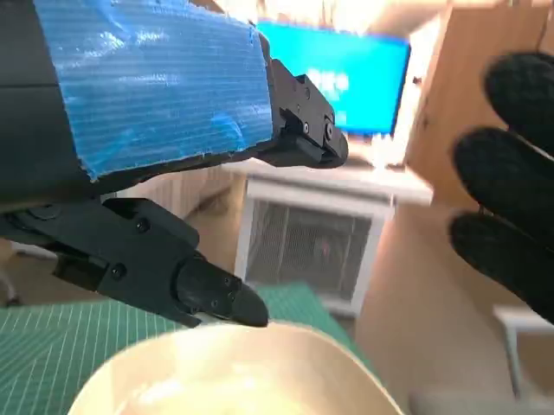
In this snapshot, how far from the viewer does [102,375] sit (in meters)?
0.243

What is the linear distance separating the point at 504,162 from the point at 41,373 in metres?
0.387

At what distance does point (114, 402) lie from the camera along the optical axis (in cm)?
24.7

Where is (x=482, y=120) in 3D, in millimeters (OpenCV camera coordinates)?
(1900, -819, 3092)

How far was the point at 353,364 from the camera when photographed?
29.1 cm

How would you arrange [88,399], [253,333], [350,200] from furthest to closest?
[350,200], [253,333], [88,399]

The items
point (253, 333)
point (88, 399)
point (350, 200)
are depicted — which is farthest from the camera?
point (350, 200)

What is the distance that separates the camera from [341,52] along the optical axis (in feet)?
3.858

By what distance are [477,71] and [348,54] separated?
2.557 m

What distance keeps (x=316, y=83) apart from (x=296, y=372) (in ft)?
3.582

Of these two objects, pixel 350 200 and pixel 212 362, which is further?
pixel 350 200

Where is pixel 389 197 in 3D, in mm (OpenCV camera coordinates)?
(401, -42, 1192)

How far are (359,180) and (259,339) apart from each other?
3.058ft

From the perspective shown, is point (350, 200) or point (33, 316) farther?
point (350, 200)

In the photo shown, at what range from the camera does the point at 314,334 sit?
1.038 ft

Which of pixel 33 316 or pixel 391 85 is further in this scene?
pixel 391 85

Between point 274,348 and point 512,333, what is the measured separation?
2.095 feet

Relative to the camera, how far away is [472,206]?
3.308 meters

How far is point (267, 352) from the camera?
0.316m

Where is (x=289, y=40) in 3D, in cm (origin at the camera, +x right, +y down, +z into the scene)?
(4.7, -58.4, 116.3)

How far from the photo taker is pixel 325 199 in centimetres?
119.3

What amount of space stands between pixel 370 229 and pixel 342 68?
2.214ft

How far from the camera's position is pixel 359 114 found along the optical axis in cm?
124.4
